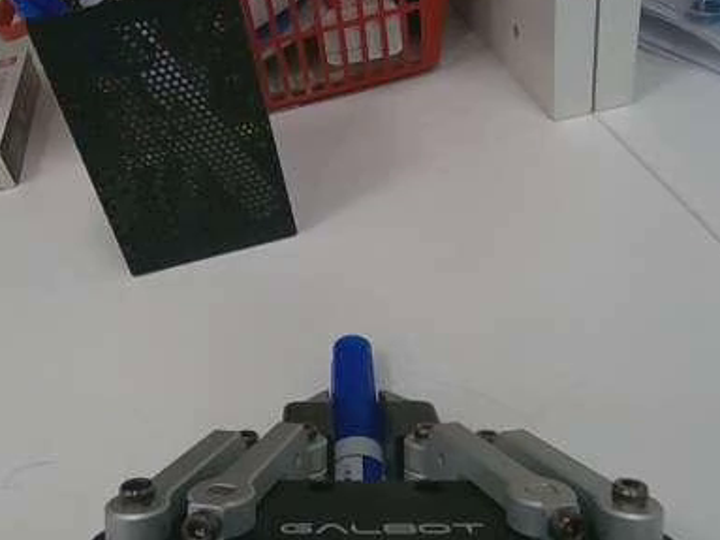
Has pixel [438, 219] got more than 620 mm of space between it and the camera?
no
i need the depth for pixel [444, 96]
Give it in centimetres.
roughly 36 cm
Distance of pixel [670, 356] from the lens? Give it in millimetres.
roughly 219 mm
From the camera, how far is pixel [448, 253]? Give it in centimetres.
roughly 27 cm
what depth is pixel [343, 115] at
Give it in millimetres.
roughly 358 mm
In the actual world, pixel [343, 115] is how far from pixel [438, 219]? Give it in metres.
roughly 0.10 m
